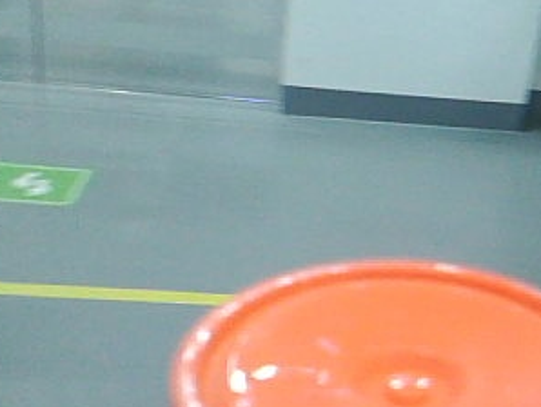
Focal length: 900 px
- the surface at <376, 11> or the surface at <211, 375> in front: the surface at <211, 375>
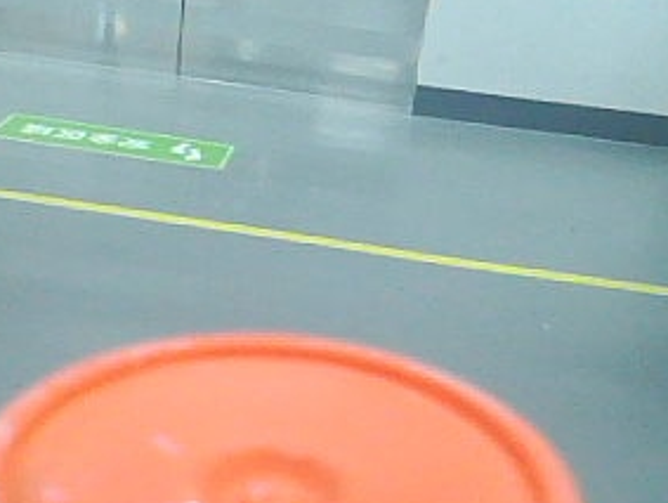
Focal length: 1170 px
- the surface at <197, 166> or the surface at <277, 376> in front: the surface at <277, 376>
